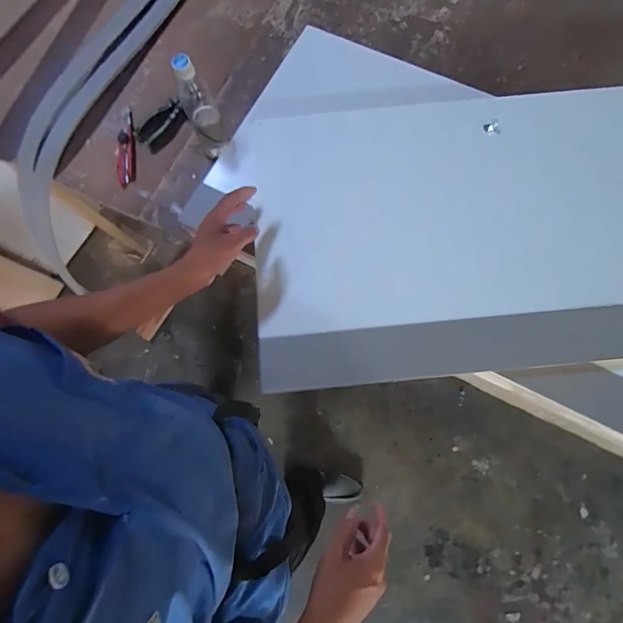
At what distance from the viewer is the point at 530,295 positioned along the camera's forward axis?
0.661 m

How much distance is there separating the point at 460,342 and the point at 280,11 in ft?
2.644

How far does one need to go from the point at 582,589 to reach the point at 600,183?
4.309 feet

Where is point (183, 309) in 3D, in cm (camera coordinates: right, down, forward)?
(-48.9, -0.9, 147.2)

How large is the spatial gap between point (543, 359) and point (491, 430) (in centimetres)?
85.6

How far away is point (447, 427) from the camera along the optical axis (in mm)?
1284

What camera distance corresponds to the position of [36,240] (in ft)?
4.574

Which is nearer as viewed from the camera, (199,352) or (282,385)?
(282,385)

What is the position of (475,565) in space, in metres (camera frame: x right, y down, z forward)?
(0.537, 0.824, 1.211)

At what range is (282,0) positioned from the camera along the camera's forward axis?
2.647 ft

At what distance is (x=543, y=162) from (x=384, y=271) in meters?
0.333

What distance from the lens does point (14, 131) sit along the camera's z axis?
2.675 feet

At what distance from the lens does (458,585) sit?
1.200m

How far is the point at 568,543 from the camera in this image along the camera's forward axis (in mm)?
1199

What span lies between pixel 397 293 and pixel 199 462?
512 mm

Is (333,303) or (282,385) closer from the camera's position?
(282,385)

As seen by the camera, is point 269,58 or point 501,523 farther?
point 501,523

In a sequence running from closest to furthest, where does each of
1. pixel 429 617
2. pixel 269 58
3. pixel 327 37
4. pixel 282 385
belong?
pixel 282 385
pixel 327 37
pixel 269 58
pixel 429 617

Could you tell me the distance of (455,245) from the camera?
713 mm

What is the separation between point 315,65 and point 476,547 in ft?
4.767

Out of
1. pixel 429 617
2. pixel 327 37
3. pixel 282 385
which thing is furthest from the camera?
pixel 429 617

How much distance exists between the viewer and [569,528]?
120.5cm

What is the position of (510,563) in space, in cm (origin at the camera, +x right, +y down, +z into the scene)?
(64.7, 81.5, 120.1)
